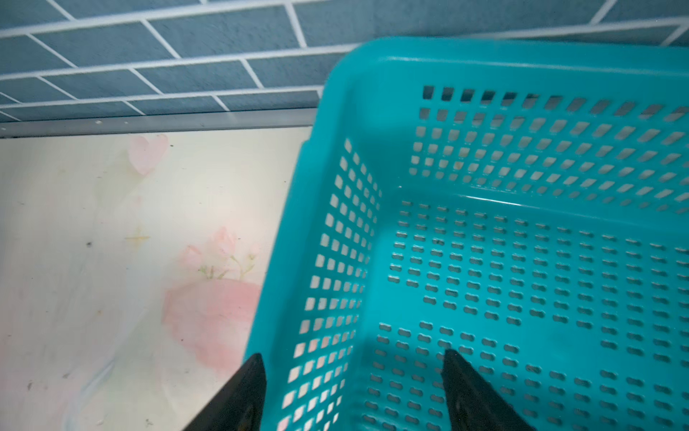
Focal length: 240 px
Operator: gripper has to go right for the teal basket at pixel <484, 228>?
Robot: Yep
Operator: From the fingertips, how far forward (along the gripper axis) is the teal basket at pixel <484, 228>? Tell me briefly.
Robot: The gripper's remaining advance to be level with the teal basket at pixel <484, 228> is 0.117m.
